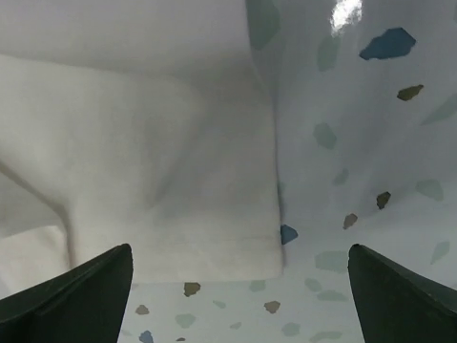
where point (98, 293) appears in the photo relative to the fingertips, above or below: below
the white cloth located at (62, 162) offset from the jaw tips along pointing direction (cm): 3
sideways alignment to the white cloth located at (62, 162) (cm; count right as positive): -7
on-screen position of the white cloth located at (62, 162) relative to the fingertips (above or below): above
